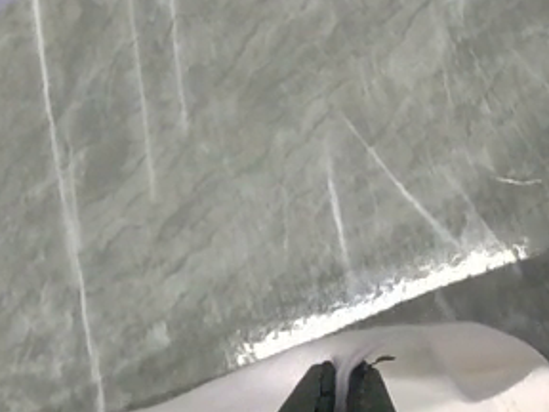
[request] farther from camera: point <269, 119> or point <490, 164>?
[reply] My answer is point <269, 119>.
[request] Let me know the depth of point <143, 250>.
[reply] Looks like 266 mm.
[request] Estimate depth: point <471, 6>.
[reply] The camera is 195 mm from point <471, 6>.
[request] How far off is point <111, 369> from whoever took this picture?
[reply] 279 mm, roughly.
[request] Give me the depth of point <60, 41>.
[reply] Around 280 mm.
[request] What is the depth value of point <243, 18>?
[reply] Roughly 236 mm.
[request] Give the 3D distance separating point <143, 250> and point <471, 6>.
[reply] Looks like 136 mm.
